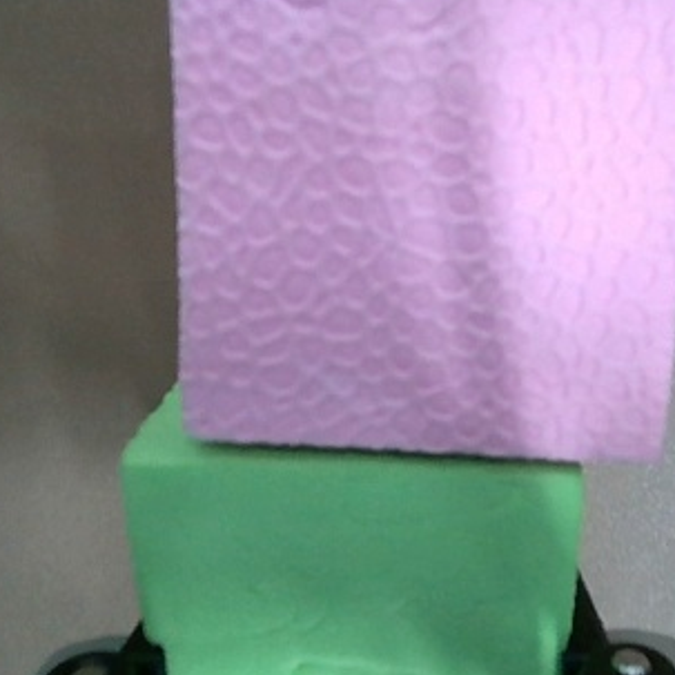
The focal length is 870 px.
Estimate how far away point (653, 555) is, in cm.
18.2
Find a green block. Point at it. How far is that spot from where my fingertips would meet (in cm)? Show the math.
Where the fingertips would meet: at (380, 578), depth ~ 16.4 cm
Green block: at (355, 611), depth ~ 11.5 cm
Ahead = object depth - fingertip depth = 11.5 - 16.4 = -4.9 cm
Right of the fingertips ~ 0.0 cm
Down from the fingertips ~ -1.3 cm
Distance = sqrt(ahead**2 + right**2 + down**2) = sqrt((-4.9)**2 + 0.0**2 + (-1.3)**2) = 5.1 cm
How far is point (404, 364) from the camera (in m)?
0.104
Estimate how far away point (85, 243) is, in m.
0.166
